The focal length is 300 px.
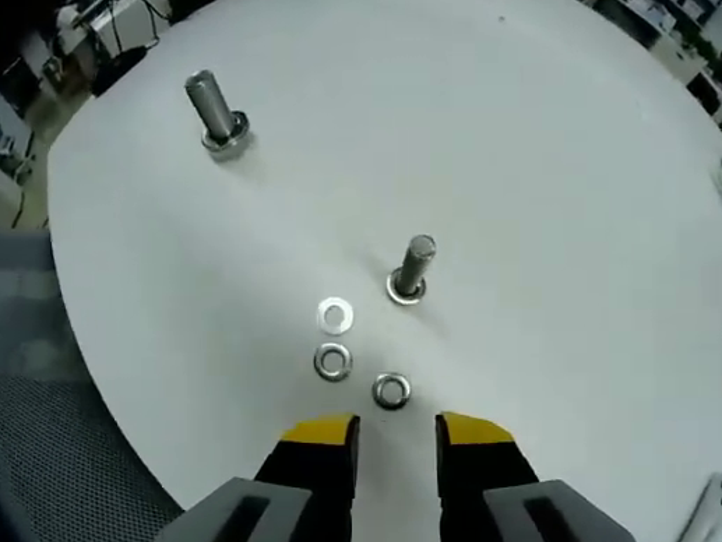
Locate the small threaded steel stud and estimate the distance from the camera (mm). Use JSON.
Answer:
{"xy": [409, 268], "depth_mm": 114}

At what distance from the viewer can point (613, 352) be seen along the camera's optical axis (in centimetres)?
13.7

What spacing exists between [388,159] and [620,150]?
244 millimetres

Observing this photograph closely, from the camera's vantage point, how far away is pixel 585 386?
0.132 metres

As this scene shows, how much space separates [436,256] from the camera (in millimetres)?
160

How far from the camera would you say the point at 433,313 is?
0.494ft

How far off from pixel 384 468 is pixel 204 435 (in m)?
0.103

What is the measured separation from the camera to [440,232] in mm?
164

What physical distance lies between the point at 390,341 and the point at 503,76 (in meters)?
0.263

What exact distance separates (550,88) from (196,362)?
379 mm

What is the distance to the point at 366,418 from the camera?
5.34 inches

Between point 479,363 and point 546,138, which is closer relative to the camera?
point 479,363

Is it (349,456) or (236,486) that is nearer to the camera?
(236,486)

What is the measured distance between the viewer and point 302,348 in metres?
0.147

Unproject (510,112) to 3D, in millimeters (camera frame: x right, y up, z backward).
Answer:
(120, 134, -197)

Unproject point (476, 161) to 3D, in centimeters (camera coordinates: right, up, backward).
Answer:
(7.7, 7.6, -18.0)

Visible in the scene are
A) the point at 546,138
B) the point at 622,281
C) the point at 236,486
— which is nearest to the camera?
the point at 236,486

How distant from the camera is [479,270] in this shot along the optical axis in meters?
0.157
